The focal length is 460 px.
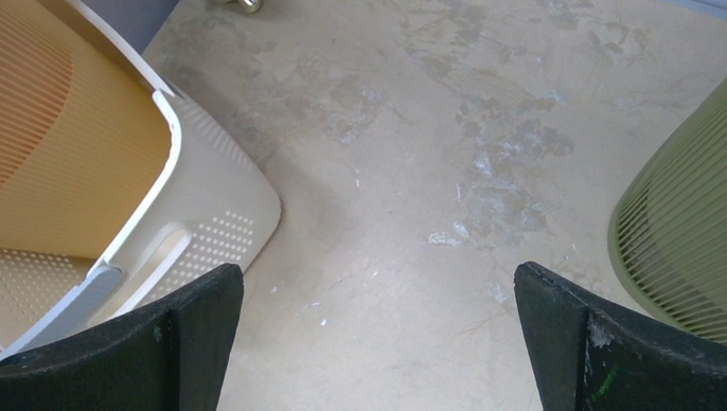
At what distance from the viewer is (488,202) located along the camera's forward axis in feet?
1.515

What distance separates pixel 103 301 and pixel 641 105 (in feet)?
1.701

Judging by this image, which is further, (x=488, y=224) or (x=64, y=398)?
(x=488, y=224)

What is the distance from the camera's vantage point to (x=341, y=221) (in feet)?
1.678

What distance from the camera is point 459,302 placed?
443mm

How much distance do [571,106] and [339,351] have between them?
0.346 meters

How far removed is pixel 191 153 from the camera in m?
0.382

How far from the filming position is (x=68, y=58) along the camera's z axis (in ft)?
1.369

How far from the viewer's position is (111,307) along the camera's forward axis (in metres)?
0.389

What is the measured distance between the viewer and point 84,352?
7.8 cm

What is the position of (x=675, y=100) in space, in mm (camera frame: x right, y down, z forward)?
(301, -102, 429)

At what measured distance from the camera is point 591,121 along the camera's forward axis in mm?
450

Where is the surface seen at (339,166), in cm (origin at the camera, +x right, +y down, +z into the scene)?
(-2.7, -4.4, 53.2)

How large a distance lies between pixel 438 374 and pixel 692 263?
0.243 meters

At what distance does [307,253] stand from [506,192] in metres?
0.224

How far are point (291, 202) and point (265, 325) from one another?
142mm

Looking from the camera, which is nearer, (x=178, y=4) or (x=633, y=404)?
(x=633, y=404)

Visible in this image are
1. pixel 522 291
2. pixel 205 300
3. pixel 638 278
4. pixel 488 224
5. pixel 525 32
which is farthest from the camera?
pixel 525 32

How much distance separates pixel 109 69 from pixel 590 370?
51.0 centimetres

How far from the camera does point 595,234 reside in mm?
419

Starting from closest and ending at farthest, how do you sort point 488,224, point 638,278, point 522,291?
point 522,291, point 638,278, point 488,224

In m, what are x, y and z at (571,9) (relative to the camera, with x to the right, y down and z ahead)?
(0.226, -0.213, 0.491)

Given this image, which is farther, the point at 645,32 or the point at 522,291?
the point at 645,32
